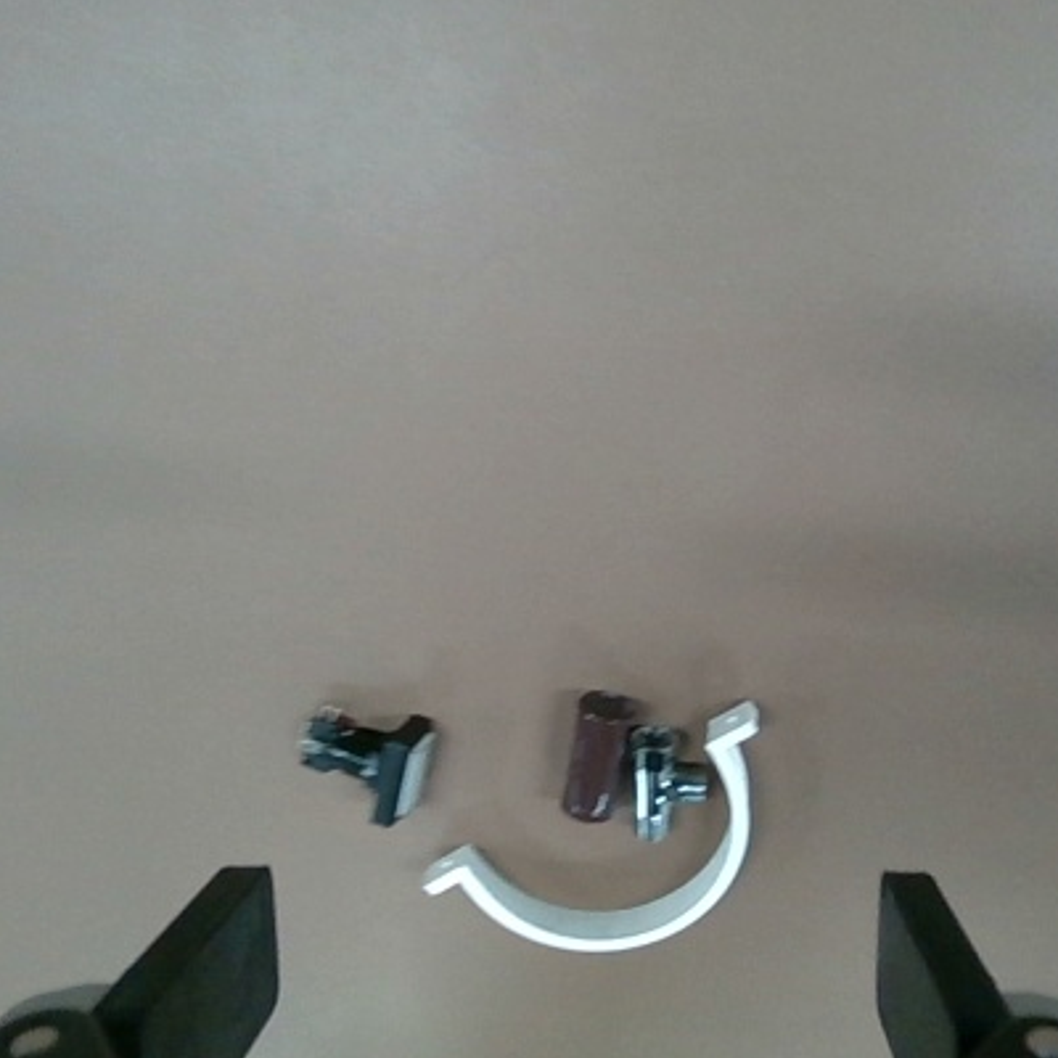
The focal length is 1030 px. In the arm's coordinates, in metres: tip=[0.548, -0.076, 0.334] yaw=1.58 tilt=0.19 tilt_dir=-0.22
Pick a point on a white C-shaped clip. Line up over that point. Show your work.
White C-shaped clip: at (628, 929)
Spot straight below the gripper: (647, 482)
Gap right in the picture: about -0.015 m
Gap up in the picture: about -0.246 m
Picture right, in the arm's axes = (cos(yaw), sin(yaw)) = (cos(1.58), sin(1.58)) = (-0.009, 1.000)
Picture up, in the arm's axes = (-sin(yaw), cos(yaw)) = (-1.000, -0.009)
Move = gap right * picture right + gap up * picture up = -0.015 * (-0.009, 1.000) + (-0.246) * (-1.000, -0.009) = (0.246, -0.013) m
Goal = tip + move = (0.548, -0.076) + (0.246, -0.013) = (0.794, -0.089) m
Distance to move = sqrt(0.246^2 + (-0.013)^2) = 0.246 m
Lined up before moving (within 0.02 m)? 0.246 >= 0.02, so no
